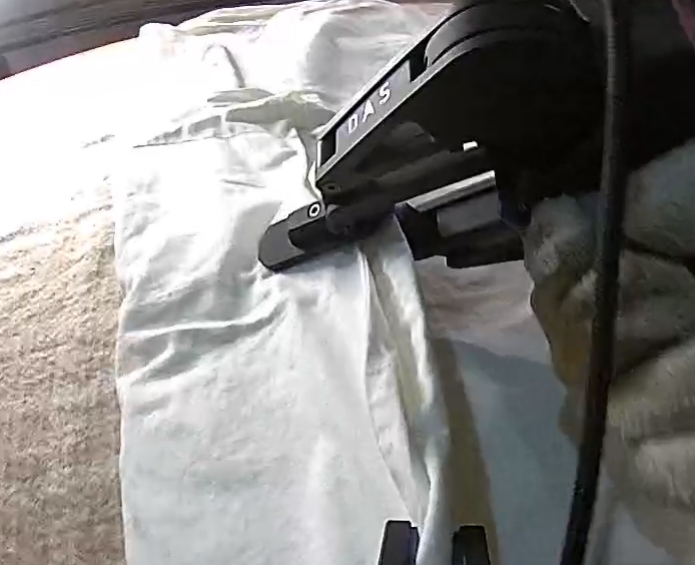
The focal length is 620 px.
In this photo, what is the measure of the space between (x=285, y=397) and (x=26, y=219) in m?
0.23

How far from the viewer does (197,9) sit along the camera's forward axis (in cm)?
102.2

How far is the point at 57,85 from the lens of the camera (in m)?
0.50

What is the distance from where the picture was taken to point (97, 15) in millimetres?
1052

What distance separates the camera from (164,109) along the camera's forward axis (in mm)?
397

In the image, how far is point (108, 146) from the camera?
0.38 m

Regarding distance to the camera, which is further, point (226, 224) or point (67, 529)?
point (226, 224)

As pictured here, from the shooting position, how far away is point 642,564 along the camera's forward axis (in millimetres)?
143

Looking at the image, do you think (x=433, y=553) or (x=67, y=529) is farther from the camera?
(x=67, y=529)

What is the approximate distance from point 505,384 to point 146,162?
0.24m

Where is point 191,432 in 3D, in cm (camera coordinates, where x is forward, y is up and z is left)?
(19.6, -4.7, 5.2)

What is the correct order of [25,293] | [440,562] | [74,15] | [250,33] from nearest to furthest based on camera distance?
[440,562] → [25,293] → [250,33] → [74,15]

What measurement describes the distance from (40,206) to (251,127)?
0.438ft

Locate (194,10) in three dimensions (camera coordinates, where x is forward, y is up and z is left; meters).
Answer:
(1.022, 0.495, 0.284)

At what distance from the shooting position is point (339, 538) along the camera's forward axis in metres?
0.16

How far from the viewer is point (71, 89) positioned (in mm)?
487

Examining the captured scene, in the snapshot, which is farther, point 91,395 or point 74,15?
point 74,15

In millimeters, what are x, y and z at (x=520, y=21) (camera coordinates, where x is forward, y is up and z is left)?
(123, 58, -35)

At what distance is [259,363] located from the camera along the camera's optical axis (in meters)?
0.21

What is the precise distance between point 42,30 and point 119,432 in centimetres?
114.7

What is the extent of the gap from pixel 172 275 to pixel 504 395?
0.14 m

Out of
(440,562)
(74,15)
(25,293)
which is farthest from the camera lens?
(74,15)

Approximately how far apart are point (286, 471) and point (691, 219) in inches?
5.16
